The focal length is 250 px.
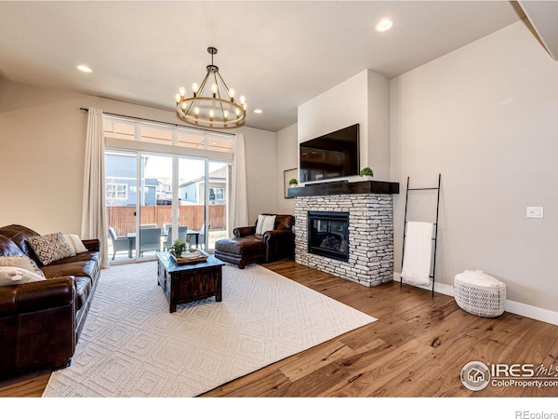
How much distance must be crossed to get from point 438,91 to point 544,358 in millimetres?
3210

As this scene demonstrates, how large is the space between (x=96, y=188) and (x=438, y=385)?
18.4 ft

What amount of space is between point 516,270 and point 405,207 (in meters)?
1.47

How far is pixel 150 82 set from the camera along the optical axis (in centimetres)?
415

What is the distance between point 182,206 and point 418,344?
5.07 metres

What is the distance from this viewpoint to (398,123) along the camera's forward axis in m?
3.95

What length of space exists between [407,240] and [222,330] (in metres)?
2.85

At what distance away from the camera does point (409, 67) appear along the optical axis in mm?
3740

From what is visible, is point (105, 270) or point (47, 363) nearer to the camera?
point (47, 363)

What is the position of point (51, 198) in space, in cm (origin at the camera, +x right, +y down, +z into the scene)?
(-408, -19, 440)

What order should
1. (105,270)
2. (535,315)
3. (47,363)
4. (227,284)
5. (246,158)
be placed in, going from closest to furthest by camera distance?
(47,363), (535,315), (227,284), (105,270), (246,158)

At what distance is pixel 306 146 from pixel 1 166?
5.25 meters

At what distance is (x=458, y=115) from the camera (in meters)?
3.27

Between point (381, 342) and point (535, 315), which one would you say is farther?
point (535, 315)

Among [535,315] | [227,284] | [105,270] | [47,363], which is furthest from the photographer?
[105,270]

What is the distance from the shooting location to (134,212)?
513 cm

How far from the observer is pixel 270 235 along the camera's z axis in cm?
508

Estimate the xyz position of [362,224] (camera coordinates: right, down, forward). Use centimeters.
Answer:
(128, 24, 382)

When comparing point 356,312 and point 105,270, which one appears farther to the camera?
point 105,270

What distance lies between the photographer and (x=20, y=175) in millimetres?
4181

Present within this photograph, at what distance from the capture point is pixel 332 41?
3127 millimetres

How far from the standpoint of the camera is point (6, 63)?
3589mm

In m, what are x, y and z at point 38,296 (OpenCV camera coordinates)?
(-1.71, 0.62, 1.74)
